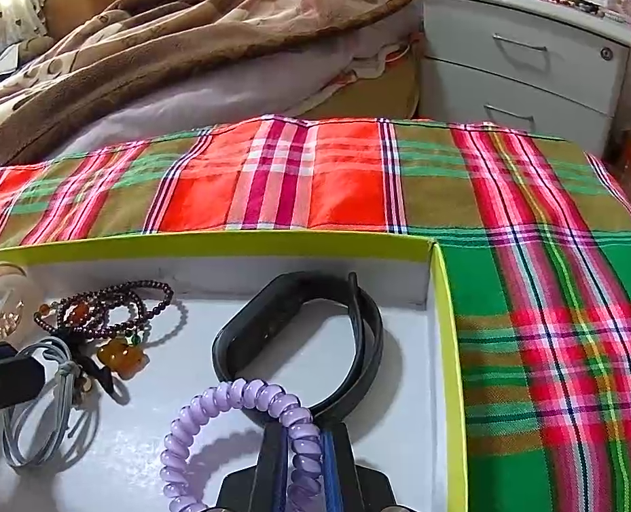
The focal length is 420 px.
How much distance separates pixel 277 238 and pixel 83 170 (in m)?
0.230

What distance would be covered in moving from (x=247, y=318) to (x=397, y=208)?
109 mm

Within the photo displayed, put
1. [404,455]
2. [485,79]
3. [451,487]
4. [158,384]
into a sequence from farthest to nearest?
1. [485,79]
2. [158,384]
3. [404,455]
4. [451,487]

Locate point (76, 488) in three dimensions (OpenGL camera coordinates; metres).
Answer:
(-0.088, -0.080, -0.116)

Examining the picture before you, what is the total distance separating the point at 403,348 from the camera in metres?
0.154

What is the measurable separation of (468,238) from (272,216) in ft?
0.332

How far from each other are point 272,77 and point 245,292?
48.1cm

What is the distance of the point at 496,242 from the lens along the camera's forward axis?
198mm

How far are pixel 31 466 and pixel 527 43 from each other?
0.814m

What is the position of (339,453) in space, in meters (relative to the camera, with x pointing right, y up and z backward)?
(0.006, -0.047, -0.093)

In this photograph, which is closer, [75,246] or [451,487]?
[451,487]

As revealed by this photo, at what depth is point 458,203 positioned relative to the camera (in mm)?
222

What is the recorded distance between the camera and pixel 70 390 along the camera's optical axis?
13.7 cm

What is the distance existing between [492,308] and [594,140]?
2.140 ft

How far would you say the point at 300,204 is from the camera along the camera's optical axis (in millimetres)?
226

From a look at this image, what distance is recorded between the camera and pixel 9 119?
0.427 m

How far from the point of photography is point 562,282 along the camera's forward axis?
0.173 meters

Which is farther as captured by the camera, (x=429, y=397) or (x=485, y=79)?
(x=485, y=79)

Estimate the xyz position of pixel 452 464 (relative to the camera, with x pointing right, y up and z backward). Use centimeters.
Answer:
(3.7, -5.3, -9.6)

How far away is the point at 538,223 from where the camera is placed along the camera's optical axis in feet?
0.665

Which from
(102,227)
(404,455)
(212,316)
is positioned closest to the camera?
(404,455)

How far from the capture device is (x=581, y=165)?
256 mm

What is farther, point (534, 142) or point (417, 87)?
point (417, 87)
